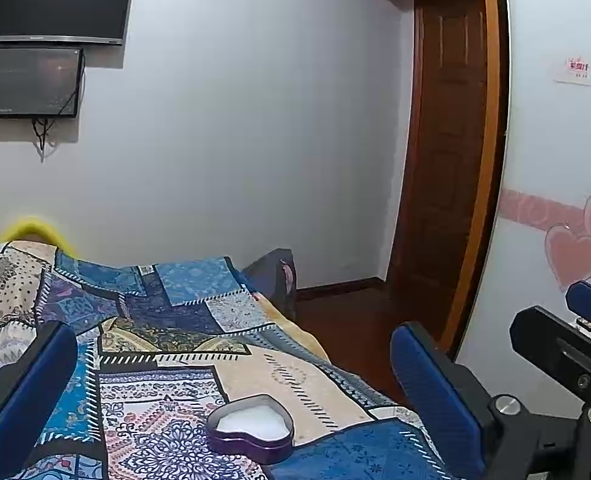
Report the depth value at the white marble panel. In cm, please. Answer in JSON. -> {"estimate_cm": null}
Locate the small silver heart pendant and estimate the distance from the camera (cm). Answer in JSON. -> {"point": null, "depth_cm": null}
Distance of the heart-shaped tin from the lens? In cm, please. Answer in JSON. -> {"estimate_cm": 40.0}
